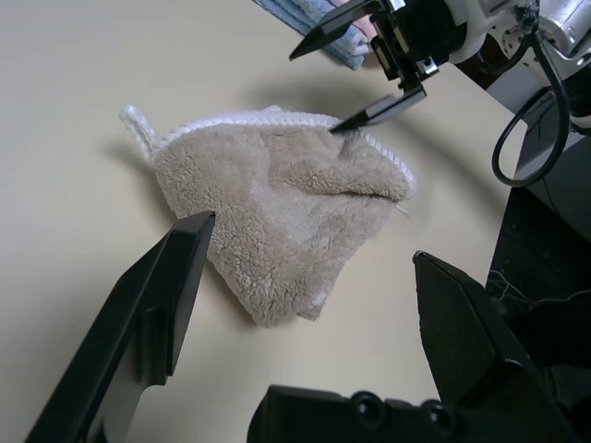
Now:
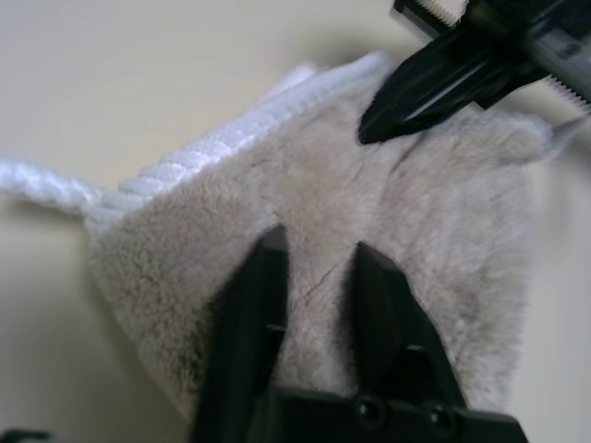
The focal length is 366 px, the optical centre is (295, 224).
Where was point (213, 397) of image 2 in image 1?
on the gripper
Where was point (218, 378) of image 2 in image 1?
on the gripper
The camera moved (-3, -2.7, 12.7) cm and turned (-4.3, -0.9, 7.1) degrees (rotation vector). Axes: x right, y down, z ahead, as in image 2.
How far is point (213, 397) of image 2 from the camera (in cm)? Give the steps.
Match in image 1: it moves with the camera, so can't triangulate
Estimated depth ≈ 6.6 cm
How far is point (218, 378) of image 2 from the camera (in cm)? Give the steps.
Match in image 1: it moves with the camera, so can't triangulate
Estimated depth ≈ 7.0 cm
